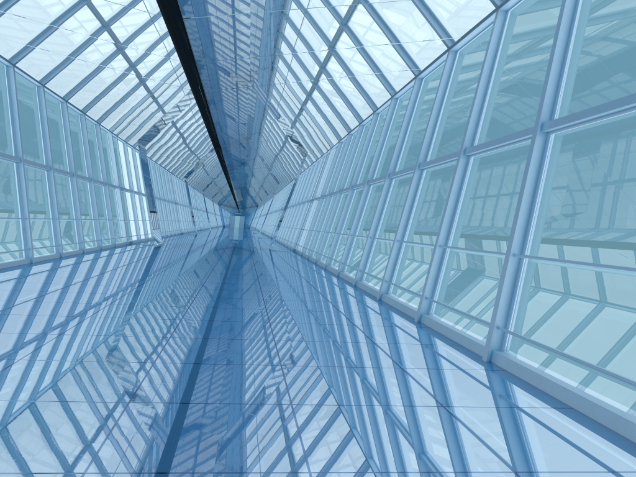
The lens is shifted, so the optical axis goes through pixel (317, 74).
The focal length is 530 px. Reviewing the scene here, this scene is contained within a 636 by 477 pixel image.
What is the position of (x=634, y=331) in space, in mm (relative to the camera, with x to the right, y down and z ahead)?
(22030, 17872, 36607)

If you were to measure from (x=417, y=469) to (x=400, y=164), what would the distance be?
24.7m

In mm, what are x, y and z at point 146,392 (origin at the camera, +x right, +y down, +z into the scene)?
(-1126, 2086, 3448)

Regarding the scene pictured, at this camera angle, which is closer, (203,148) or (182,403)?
(182,403)

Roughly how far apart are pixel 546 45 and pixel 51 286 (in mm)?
40792

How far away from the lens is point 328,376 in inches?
160

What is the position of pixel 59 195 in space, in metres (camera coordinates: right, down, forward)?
(-14.21, 6.66, 28.89)

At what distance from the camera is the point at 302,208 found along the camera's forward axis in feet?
75.4

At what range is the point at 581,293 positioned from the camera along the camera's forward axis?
1380 inches

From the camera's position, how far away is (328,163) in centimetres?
2315

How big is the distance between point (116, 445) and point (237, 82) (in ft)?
25.3

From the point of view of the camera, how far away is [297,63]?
9.48m

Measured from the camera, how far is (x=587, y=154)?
1538 inches

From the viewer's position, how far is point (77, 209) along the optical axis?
51.6 feet

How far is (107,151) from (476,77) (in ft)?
85.3

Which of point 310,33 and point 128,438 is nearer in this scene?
point 128,438

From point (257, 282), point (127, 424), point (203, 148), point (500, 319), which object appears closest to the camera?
point (127, 424)

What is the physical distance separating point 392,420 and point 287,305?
4572 mm

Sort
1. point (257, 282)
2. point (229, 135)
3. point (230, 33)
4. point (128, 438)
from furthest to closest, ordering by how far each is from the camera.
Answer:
point (229, 135) → point (257, 282) → point (230, 33) → point (128, 438)

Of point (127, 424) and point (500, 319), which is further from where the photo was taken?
point (500, 319)

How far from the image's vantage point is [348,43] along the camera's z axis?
873cm

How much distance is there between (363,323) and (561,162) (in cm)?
3533

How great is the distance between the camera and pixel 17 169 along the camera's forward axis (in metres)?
12.1
